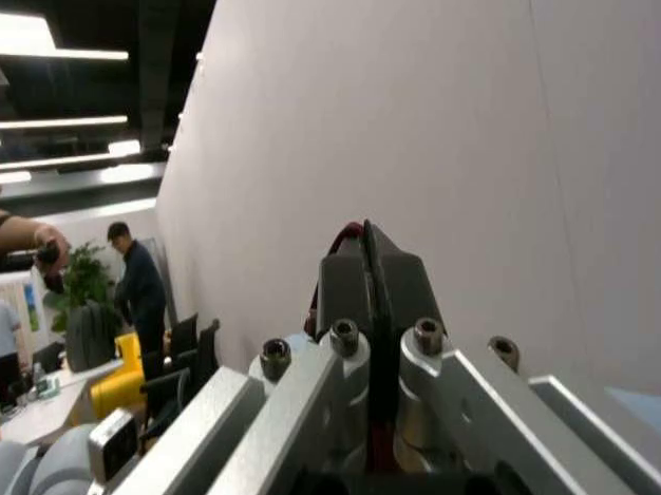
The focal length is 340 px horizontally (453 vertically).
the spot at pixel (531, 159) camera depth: 59.0 cm.
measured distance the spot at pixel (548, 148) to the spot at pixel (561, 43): 12.1 cm.
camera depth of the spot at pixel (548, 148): 56.7 cm.
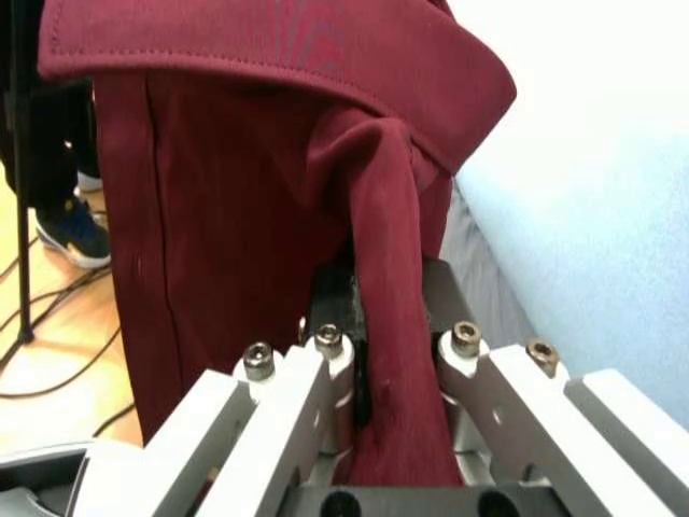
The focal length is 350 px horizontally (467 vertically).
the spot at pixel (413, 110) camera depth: 12.9 cm.
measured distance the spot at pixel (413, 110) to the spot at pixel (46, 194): 112.0 cm.
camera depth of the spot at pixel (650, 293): 50.3 cm.
